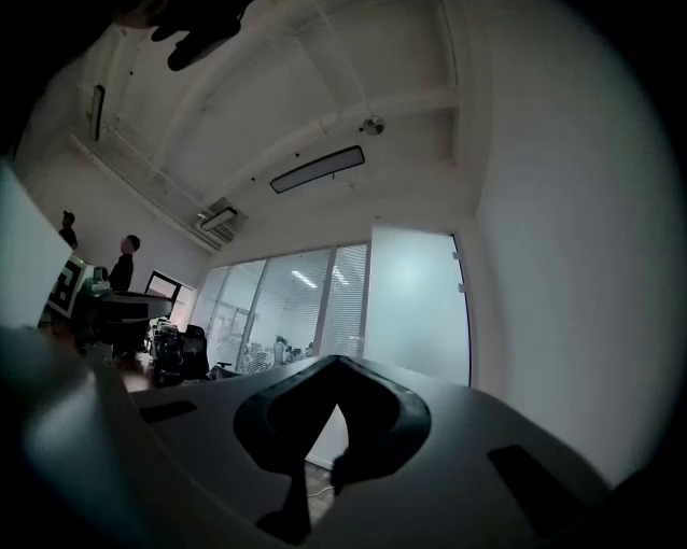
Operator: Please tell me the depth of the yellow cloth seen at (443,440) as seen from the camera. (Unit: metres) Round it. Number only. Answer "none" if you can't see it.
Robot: none
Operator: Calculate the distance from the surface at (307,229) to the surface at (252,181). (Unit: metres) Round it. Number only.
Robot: 1.7
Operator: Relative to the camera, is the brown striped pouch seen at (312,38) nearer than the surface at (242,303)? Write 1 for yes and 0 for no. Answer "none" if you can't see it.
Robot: none
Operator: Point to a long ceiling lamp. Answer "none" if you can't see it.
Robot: (318,168)
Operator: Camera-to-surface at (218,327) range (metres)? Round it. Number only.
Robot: 2.3
